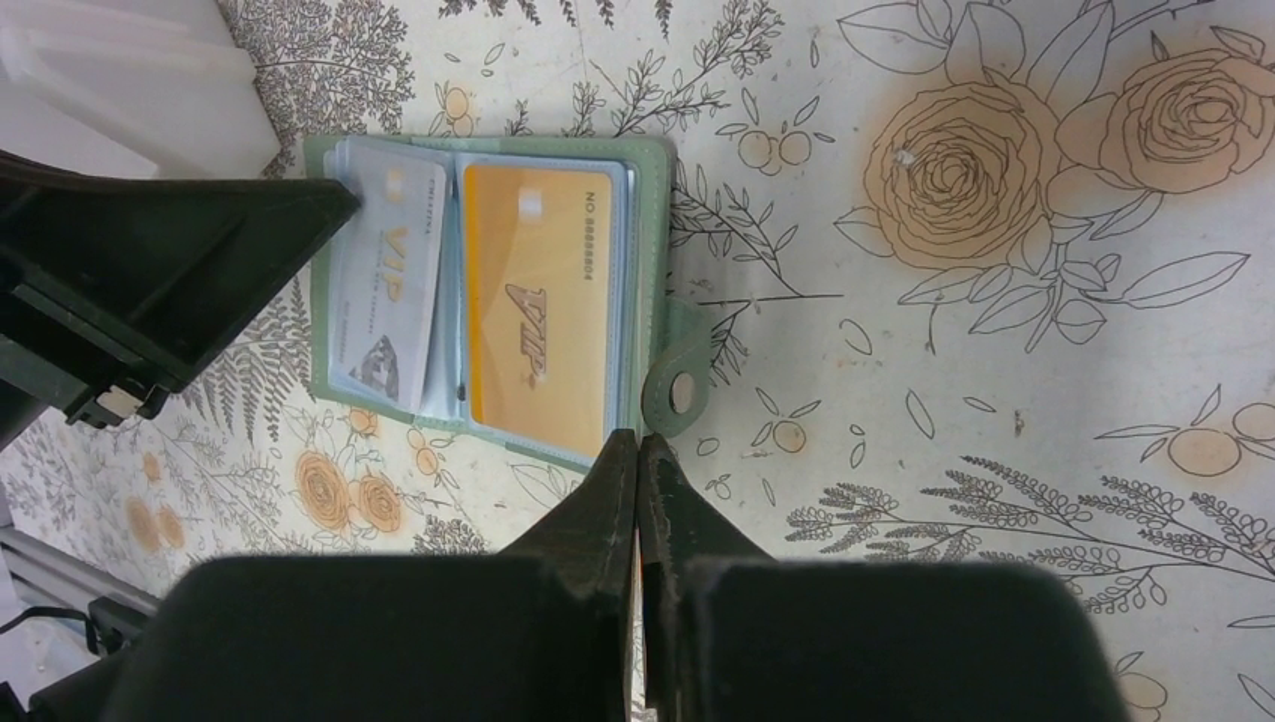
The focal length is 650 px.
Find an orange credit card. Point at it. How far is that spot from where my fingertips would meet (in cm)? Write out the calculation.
Where the fingertips would meet: at (640, 448), depth ≈ 14.9 cm
Orange credit card: at (537, 209), depth ≈ 18.9 cm
Ahead = object depth - fingertip depth = 18.9 - 14.9 = 4.0 cm
Right of the fingertips ≈ -3.0 cm
Down from the fingertips ≈ -6.4 cm
Distance = sqrt(ahead^2 + right^2 + down^2) = sqrt(4.0^2 + (-3.0)^2 + (-6.4)^2) = 8.1 cm
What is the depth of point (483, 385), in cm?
21.7
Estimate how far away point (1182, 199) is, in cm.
12.8
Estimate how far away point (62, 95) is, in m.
0.197
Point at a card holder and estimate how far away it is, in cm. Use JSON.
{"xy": [653, 327], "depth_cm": 18.5}
